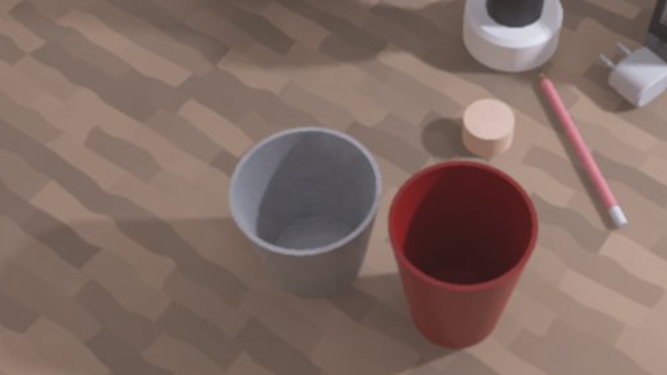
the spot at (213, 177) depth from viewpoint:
25.2 in.
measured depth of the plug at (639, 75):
24.9 in.
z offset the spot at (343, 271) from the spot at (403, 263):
3.0 in.
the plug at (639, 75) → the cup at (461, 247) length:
7.7 in.
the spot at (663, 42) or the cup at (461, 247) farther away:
The spot at (663, 42).
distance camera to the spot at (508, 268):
21.1 in.
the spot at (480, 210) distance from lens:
21.0 in.
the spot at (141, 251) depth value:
24.1 in.
